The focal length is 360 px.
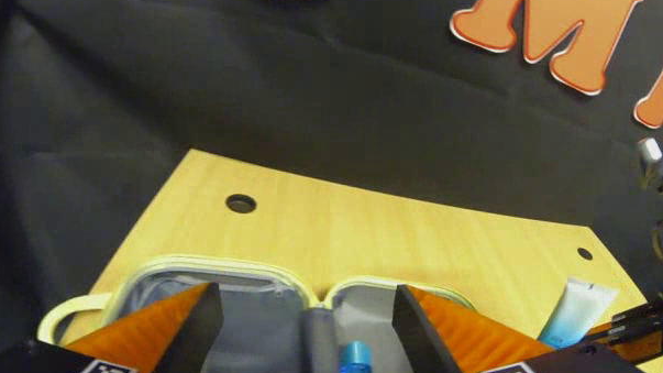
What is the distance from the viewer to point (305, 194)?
18.98 inches

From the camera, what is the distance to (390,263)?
0.398 m

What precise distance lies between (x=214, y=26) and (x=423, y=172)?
15.51 inches

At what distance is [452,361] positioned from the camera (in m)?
0.097

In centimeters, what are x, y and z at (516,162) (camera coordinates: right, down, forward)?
(30.1, -3.5, 51.6)

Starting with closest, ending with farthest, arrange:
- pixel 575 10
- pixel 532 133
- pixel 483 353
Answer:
pixel 483 353, pixel 575 10, pixel 532 133

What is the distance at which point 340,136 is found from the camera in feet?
1.640

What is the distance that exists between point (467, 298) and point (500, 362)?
301 millimetres

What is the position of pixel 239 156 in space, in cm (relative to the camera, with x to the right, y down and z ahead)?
(-13.7, -4.8, 50.9)

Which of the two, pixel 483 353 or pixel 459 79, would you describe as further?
pixel 459 79

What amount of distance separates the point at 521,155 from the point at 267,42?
1.415ft

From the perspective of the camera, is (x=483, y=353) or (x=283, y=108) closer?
(x=483, y=353)

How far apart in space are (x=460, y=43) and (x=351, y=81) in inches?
6.43

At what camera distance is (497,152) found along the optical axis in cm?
51.5

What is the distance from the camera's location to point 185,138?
48.9 cm

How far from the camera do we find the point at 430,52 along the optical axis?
429 mm

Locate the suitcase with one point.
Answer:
[257, 353]

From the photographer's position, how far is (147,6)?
36.4 centimetres
